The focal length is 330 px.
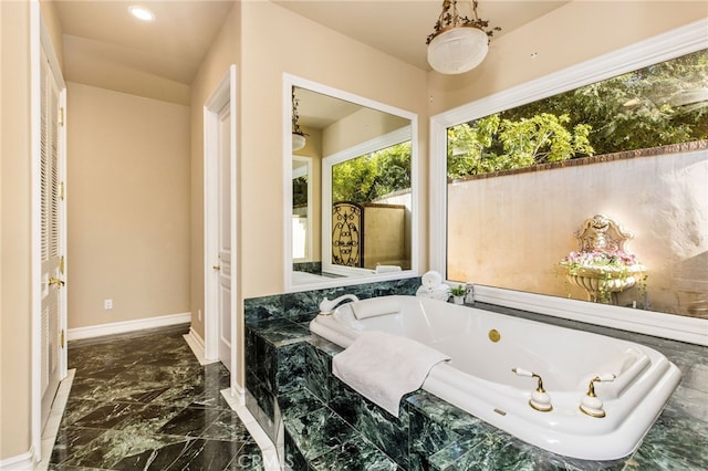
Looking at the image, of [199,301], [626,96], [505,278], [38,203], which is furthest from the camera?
[199,301]

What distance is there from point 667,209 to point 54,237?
408 centimetres

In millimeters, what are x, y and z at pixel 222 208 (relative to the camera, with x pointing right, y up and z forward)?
(-1145, 237, 2863)

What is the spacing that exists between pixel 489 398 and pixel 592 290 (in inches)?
62.6

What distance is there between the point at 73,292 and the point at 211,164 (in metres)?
2.27

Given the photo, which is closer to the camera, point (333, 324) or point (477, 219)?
point (333, 324)

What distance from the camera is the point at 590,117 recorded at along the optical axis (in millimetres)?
2244

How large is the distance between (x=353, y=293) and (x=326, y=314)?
22.8 inches

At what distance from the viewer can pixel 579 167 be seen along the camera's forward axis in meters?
2.30

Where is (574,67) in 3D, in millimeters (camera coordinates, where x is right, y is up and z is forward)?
(1488, 1130, 2209)

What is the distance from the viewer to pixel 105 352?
125 inches

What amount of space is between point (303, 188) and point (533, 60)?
6.41ft

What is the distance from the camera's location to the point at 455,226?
3.12 meters

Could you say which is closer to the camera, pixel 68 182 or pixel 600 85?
pixel 600 85

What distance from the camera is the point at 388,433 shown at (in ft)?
4.22

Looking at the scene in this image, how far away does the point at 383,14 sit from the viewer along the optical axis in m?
2.36

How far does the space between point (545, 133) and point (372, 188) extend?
141 cm

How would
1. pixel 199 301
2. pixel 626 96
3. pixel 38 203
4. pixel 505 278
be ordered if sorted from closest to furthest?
pixel 38 203
pixel 626 96
pixel 505 278
pixel 199 301

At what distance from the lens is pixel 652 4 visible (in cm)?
190

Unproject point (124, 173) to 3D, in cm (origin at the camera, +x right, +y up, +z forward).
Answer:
(-271, 74, 387)

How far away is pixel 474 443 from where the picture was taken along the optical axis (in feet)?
3.39

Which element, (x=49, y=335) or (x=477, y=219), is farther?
(x=477, y=219)

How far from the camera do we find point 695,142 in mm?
1840
